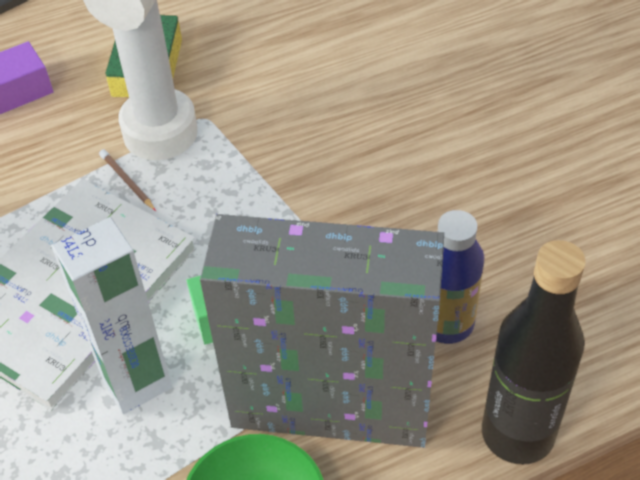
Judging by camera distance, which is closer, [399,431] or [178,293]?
[399,431]

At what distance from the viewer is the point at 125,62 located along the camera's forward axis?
958mm

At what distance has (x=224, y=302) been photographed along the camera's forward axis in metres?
0.705

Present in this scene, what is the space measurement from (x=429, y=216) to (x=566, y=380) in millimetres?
288

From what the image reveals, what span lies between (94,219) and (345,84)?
30.5 centimetres

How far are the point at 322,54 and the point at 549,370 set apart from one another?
1.732 ft

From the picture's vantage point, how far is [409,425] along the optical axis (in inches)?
31.78

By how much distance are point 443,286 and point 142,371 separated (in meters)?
0.250

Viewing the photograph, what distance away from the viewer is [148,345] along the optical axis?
814 mm

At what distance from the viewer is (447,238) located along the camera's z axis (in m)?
0.799

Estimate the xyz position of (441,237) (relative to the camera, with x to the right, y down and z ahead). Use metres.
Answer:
(0.082, -0.002, 0.702)

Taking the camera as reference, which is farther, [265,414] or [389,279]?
[265,414]

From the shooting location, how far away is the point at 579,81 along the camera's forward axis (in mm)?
1088

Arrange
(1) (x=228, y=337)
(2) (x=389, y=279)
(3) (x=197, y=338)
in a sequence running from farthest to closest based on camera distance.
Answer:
(3) (x=197, y=338) → (1) (x=228, y=337) → (2) (x=389, y=279)

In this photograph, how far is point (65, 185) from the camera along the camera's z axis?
3.347ft

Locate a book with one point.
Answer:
(43, 299)

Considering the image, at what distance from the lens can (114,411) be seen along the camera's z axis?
34.01 inches

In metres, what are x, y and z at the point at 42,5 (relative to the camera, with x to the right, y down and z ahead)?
(-0.318, -0.269, 1.193)
